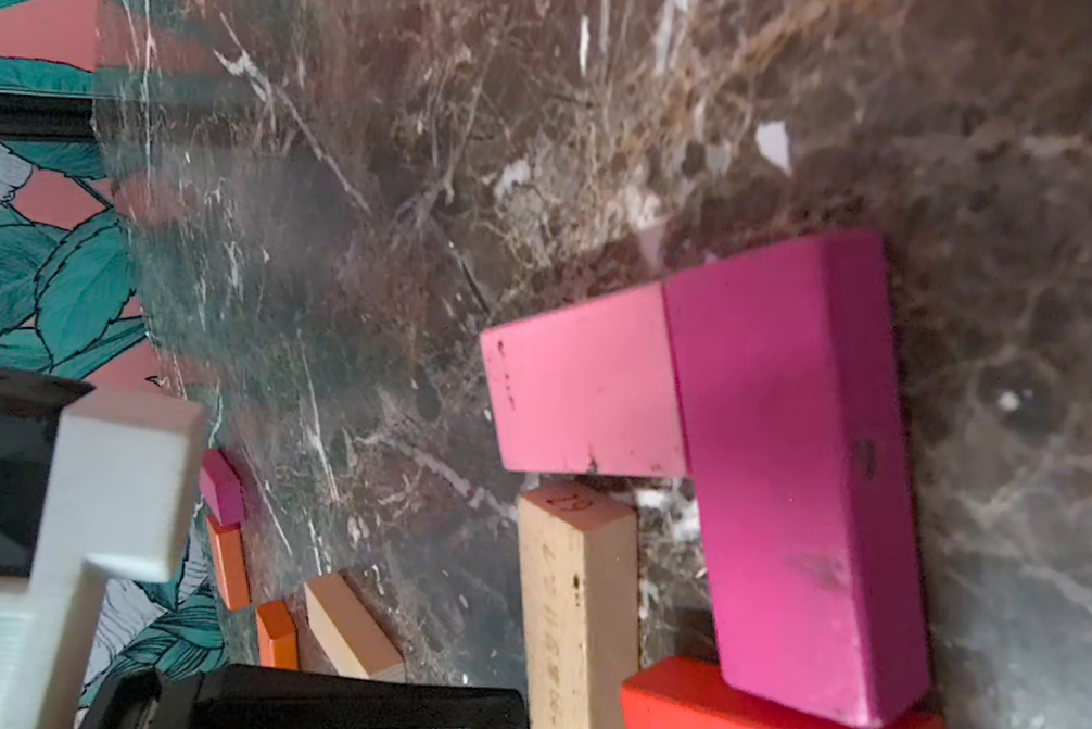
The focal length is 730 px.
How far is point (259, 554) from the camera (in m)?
0.473
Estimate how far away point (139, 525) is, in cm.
13.3
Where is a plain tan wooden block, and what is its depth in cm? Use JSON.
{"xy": [574, 525], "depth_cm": 14.3}
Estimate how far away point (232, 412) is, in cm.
44.9
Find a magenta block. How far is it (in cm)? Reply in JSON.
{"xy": [785, 339], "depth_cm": 9.3}
